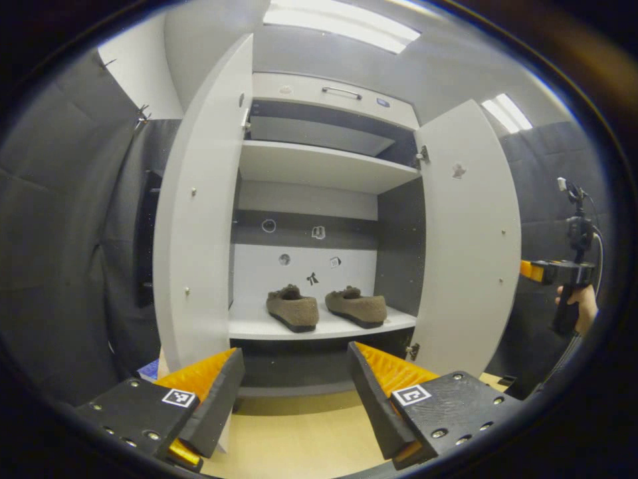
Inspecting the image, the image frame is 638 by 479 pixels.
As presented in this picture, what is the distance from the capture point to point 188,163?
144 millimetres

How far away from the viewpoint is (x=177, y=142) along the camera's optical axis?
0.133m

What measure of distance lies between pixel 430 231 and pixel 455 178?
0.174 m

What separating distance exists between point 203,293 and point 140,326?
0.929 metres

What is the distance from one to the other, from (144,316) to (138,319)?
0.137 feet

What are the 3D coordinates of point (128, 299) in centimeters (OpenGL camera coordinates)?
(-87.2, -31.8, -65.3)

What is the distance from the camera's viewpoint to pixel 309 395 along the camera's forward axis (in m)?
0.394

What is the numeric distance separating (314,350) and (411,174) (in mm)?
722

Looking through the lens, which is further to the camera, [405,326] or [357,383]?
[405,326]

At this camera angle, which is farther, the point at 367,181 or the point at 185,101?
the point at 185,101

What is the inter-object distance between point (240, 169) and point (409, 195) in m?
0.528

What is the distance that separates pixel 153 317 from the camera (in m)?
0.712

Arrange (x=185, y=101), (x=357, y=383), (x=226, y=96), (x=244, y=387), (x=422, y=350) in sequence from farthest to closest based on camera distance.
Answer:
(x=185, y=101) → (x=422, y=350) → (x=244, y=387) → (x=226, y=96) → (x=357, y=383)

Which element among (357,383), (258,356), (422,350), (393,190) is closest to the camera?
(357,383)

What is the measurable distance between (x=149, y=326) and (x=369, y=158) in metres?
1.191

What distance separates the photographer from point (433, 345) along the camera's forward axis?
42.4 cm

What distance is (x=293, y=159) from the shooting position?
20.69 inches

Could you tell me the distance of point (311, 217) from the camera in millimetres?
732

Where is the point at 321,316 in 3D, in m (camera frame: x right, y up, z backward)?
(0.011, -0.241, -0.556)

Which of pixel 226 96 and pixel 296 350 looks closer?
pixel 226 96

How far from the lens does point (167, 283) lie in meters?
0.125

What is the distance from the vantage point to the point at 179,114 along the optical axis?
173.2cm

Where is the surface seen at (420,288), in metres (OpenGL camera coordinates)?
(0.289, -0.151, -0.537)
